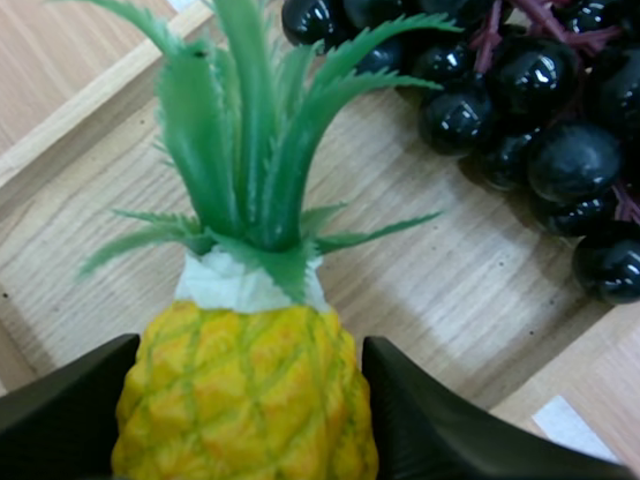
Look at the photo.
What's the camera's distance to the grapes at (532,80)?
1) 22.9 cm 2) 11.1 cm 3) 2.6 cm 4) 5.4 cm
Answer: 2) 11.1 cm
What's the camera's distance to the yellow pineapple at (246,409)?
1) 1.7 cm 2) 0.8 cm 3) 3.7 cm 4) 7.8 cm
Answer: 4) 7.8 cm
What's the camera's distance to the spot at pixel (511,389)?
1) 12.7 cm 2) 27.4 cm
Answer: 1) 12.7 cm
